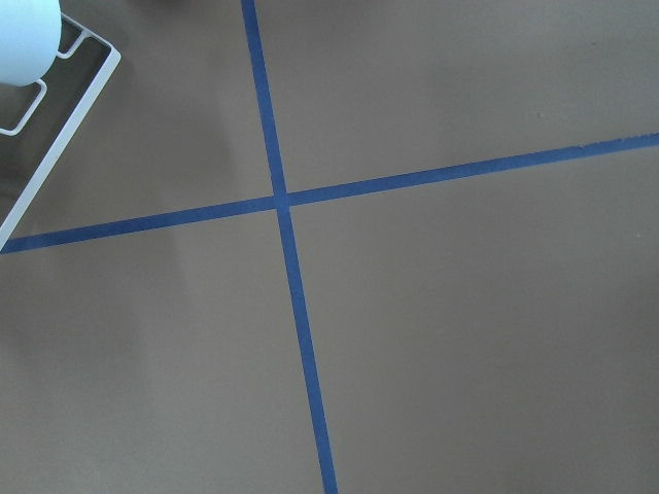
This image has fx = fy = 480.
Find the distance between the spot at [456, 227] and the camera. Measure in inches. around 14.4 inches
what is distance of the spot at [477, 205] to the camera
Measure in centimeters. around 36.6 centimeters
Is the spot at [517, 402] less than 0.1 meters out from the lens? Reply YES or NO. NO
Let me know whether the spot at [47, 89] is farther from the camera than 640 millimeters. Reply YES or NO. NO
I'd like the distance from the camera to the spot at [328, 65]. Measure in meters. around 0.361 meters
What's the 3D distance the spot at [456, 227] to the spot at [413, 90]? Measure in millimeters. around 110 millimeters
